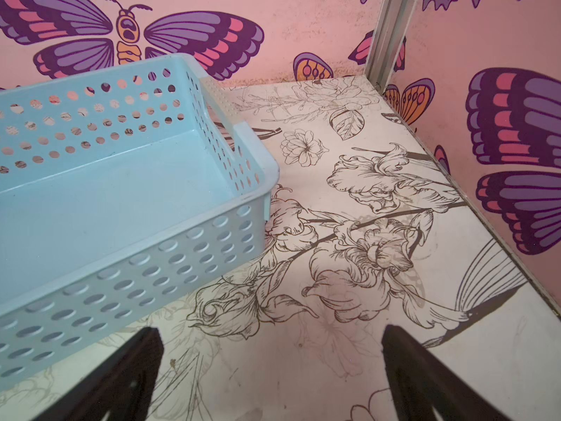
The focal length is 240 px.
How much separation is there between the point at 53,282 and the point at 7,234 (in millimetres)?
172

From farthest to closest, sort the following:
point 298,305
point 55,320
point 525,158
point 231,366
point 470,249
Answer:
point 525,158, point 470,249, point 298,305, point 231,366, point 55,320

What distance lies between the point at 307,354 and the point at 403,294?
8.4 centimetres

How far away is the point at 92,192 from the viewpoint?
23.6 cm

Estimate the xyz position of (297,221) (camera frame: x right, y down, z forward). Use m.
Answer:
(0.016, 0.010, 0.221)

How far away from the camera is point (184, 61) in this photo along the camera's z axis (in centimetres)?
23.2

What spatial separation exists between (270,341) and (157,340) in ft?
0.281

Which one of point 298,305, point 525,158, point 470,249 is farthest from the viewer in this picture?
point 525,158

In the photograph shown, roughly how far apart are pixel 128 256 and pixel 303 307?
120 mm

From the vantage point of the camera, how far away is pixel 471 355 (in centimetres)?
16.1

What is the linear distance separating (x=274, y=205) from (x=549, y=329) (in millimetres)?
217

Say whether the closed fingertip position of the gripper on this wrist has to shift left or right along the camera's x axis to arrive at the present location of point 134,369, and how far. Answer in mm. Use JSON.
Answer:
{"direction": "left", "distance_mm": 46}

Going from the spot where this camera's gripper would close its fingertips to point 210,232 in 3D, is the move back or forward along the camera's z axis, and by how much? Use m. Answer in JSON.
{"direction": "forward", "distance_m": 0.043}

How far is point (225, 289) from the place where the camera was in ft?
0.603

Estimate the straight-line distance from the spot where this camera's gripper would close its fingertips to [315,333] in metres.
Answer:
0.081

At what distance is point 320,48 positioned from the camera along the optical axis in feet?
1.267

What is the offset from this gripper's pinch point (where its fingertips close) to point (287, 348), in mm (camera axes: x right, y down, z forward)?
(8, 37, 64)

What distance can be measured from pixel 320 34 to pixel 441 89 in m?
0.193

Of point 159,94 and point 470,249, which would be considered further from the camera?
point 159,94

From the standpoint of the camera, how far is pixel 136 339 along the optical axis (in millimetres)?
84

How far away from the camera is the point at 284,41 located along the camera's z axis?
14.59 inches

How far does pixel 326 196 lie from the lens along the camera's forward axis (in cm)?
23.9

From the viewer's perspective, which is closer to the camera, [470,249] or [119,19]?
[470,249]

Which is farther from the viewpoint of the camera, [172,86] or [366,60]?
[366,60]

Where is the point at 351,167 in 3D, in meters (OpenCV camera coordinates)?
(0.079, -0.045, 0.265)

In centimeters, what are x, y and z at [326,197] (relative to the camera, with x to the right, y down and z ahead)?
(4.6, -1.2, 23.8)

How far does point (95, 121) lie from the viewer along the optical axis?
239 mm
